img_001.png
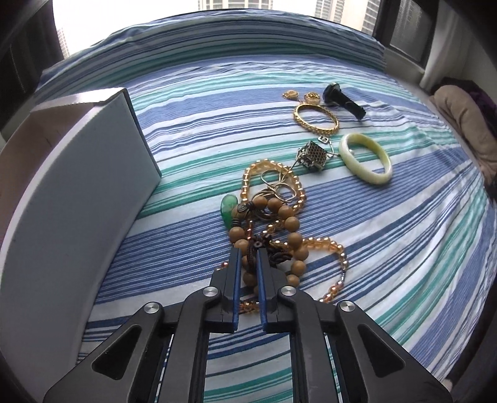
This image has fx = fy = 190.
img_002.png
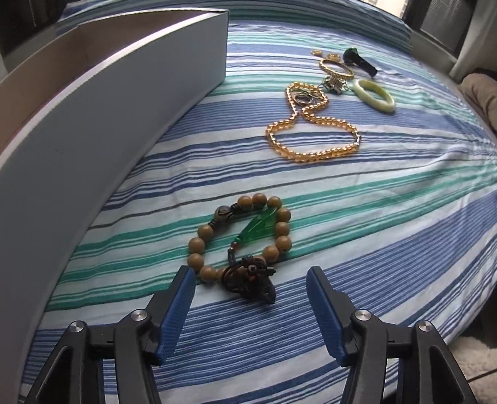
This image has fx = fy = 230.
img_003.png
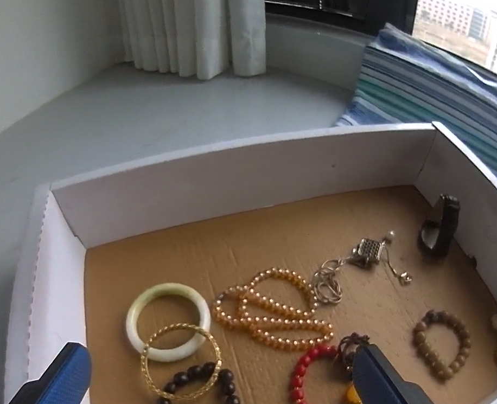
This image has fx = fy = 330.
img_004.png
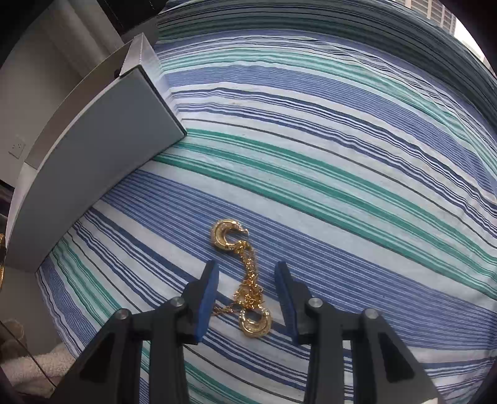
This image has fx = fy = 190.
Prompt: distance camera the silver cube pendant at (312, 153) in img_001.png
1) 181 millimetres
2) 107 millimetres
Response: 1

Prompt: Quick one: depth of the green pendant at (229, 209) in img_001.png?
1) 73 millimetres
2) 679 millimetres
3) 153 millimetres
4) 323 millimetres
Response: 3

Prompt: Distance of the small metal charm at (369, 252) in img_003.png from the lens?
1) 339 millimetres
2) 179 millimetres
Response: 1

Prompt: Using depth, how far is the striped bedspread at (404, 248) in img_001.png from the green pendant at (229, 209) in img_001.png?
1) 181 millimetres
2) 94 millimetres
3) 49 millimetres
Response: 1

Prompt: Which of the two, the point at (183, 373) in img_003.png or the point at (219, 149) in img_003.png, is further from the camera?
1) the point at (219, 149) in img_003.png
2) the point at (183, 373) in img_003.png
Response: 1

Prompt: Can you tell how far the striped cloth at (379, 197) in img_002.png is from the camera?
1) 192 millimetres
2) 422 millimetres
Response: 1

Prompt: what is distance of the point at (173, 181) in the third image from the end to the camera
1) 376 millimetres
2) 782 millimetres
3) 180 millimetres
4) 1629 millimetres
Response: 3

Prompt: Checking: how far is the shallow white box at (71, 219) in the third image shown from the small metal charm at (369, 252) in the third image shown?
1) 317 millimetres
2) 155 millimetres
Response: 1

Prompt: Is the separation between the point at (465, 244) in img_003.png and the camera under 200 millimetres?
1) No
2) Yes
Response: 1

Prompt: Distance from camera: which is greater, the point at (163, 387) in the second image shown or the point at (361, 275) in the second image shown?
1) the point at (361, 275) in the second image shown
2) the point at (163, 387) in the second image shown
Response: 1

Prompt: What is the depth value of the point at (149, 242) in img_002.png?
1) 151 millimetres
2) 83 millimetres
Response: 1

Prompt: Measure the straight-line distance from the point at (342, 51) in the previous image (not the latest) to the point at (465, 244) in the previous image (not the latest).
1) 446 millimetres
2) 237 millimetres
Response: 1

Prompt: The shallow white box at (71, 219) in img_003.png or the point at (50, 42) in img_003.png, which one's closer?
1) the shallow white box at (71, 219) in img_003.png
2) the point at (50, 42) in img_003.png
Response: 1

